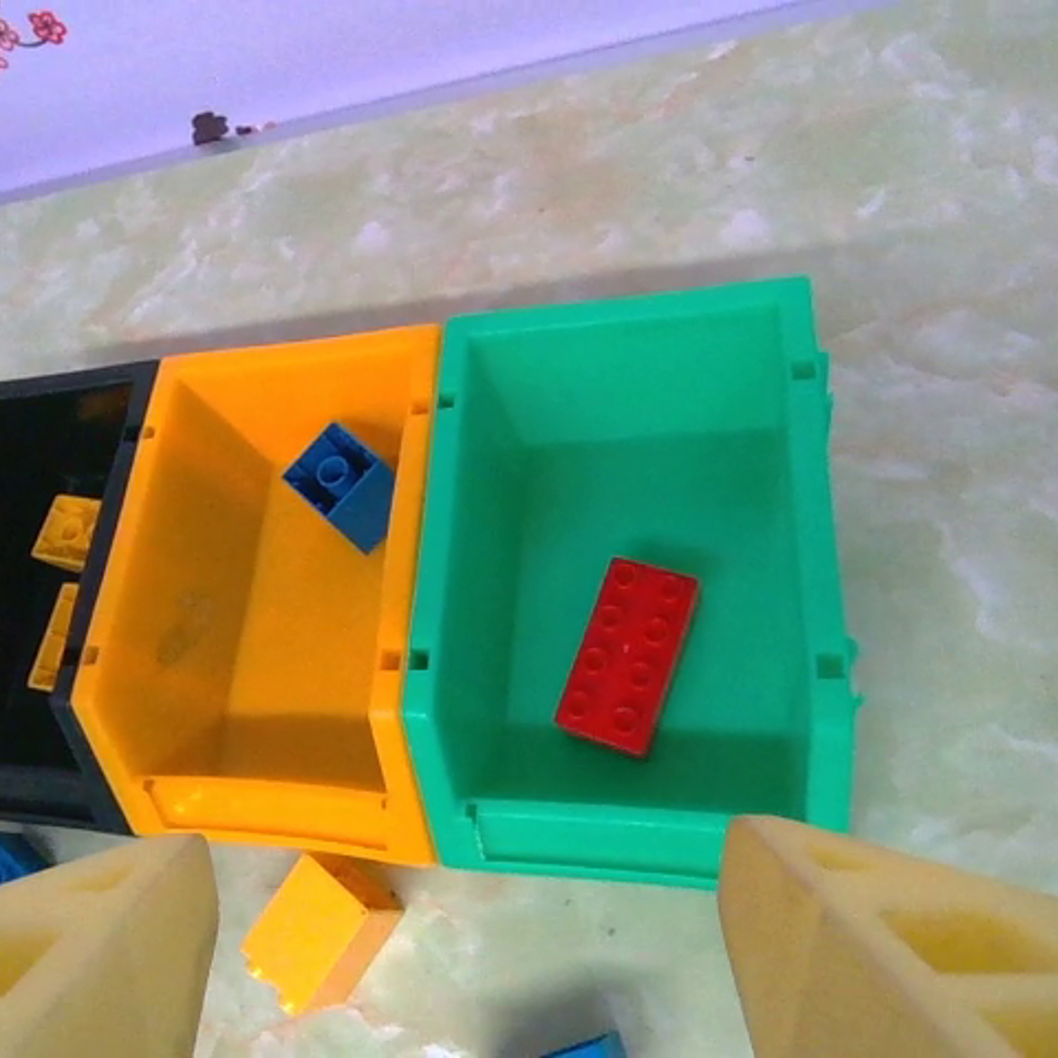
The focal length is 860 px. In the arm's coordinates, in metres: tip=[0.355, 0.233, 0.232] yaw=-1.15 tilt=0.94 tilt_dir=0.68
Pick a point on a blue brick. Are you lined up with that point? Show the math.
Blue brick: at (338, 474)
Where the gripper would land if lowered straight down: (693, 921)
Error right in the picture ≈ -0.113 m
Error up in the picture ≈ 0.168 m
Picture right, in the arm's axes = (cos(yaw), sin(yaw)) = (cos(-1.15), sin(-1.15)) = (0.408, -0.913)
Picture up, in the arm's axes = (-sin(yaw), cos(yaw)) = (0.913, 0.408)
Move = error right × picture right + error up × picture up = -0.113 × (0.408, -0.913) + 0.168 × (0.913, 0.408) = (0.107, 0.172) m
New position = tip + move = (0.355, 0.233) + (0.107, 0.172) = (0.462, 0.405) m
Distance to move = √(0.107² + 0.172²) = 0.203 m
Lined up (within 0.02 m)? 0.203 ≥ 0.02, so no
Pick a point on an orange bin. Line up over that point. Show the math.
Orange bin: at (239, 682)
Where the gripper would land if lowered straight down: (693, 921)
Error right in the picture ≈ -0.172 m
Error up in the picture ≈ 0.097 m
Picture right, in the arm's axes = (cos(yaw), sin(yaw)) = (cos(-1.15), sin(-1.15)) = (0.408, -0.913)
Picture up, in the arm's axes = (-sin(yaw), cos(yaw)) = (0.913, 0.408)
Move = error right × picture right + error up × picture up = -0.172 × (0.408, -0.913) + 0.097 × (0.913, 0.408) = (0.018, 0.197) m
New position = tip + move = (0.355, 0.233) + (0.018, 0.197) = (0.373, 0.430) m
Distance to move = √(0.018² + 0.197²) = 0.198 m
Lined up to begin with (within 0.02 m)? 0.198 ≥ 0.02, so no
